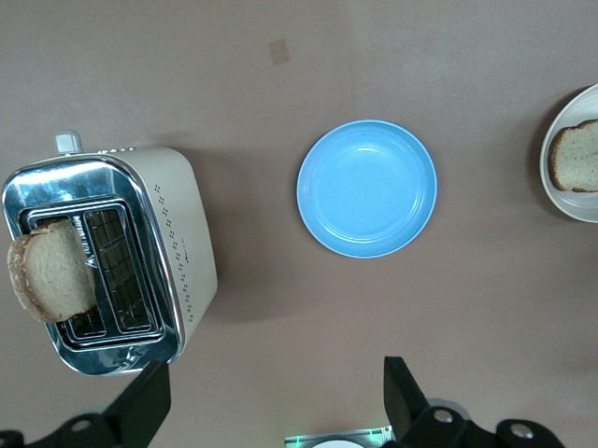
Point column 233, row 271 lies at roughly 58 centimetres from the camera.
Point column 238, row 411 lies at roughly 65 centimetres from the camera.
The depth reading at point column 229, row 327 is 60 centimetres.
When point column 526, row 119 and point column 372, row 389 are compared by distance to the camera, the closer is point column 526, row 119.
